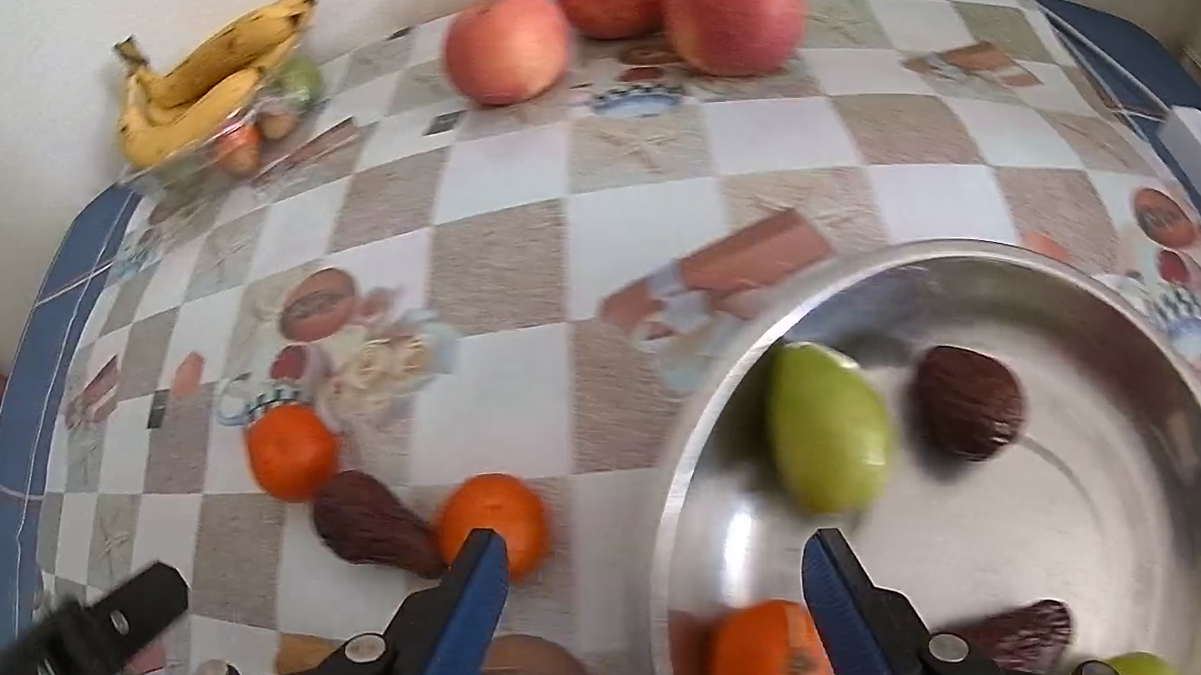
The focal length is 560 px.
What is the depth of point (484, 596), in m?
0.100
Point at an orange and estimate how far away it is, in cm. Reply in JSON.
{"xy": [768, 659], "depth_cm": 13.2}
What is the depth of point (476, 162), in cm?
25.4
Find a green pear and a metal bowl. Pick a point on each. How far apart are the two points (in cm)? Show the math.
Green pear: pixel (828, 428), depth ≈ 15.1 cm
Metal bowl: pixel (1111, 510), depth ≈ 15.5 cm
Gap in the image plane ≈ 12.9 cm
Depth gap = 15.5 - 15.1 = 0.4 cm
Total distance = √(gap in the image plane² + depth gap²) = √(12.9² + 0.4²) = 12.9 cm
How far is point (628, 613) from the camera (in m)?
0.170
